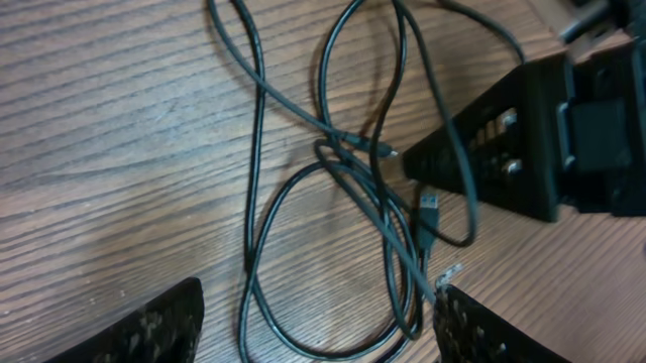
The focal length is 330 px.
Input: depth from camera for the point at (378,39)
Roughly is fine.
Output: 23cm
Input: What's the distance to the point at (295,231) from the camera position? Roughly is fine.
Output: 20cm
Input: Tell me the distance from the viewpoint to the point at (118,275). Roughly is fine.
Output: 16cm
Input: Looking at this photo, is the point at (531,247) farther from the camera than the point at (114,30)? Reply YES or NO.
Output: YES
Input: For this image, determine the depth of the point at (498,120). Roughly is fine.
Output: 15cm
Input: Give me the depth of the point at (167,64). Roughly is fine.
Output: 18cm
